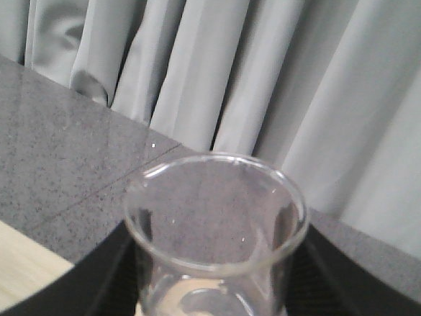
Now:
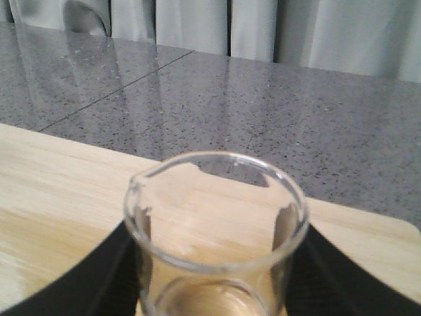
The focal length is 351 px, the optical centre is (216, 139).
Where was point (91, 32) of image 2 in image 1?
[93, 98]
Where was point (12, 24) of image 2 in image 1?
[22, 67]
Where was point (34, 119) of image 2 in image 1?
[31, 211]
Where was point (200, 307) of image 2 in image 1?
moved
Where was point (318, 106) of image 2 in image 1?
hidden
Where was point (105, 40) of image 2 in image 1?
[105, 112]
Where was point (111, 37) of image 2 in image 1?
[110, 108]
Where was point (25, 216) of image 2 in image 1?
out of view
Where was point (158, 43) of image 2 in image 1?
[151, 127]
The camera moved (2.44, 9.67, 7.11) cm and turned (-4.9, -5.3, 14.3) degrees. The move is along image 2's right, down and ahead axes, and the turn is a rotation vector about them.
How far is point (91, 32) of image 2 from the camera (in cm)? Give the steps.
In image 1: (93, 98)
Lens distortion: small
Corrected for the turn = (93, 98) rotated by (4.9, 5.3, -14.3) degrees = (117, 96)
Parallax in y = 96 - 32 = 64 px
Pixels from centre = 96 - 139 = -43 px
Depth = (focal length · move down - pixels from centre · move ahead) / parallax = (351 · 9.67 - (-43) · 7.11) / 64 = (3394.17 - (-305.73)) / 64 = 3699.9 / 64 = 57.8 cm
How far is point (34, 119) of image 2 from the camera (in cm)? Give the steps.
In image 1: (31, 211)
Lens distortion: small
Corrected for the turn = (31, 211) rotated by (4.9, 5.3, -14.3) degrees = (91, 215)
Parallax in y = 215 - 119 = 96 px
Pixels from centre = 215 - 139 = 76 px
Depth = (focal length · move down - pixels from centre · move ahead) / parallax = (351 · 9.67 - 76 · 7.11) / 96 = (3394.17 - 540.36) / 96 = 2853.81 / 96 = 29.7 cm
